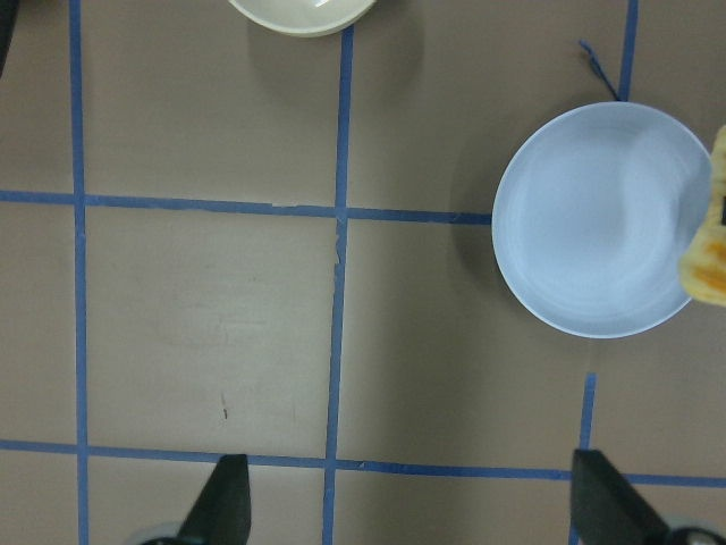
As far as I can tell, pixel <69, 253> is 49 centimeters from the camera.
As far as I can tell, pixel <440, 211> is 48 centimeters from the camera.
As far as I can tell, pixel <593, 160> is 47 centimeters from the camera.
As far as I can tell, pixel <245, 120> is 47 centimeters from the camera.
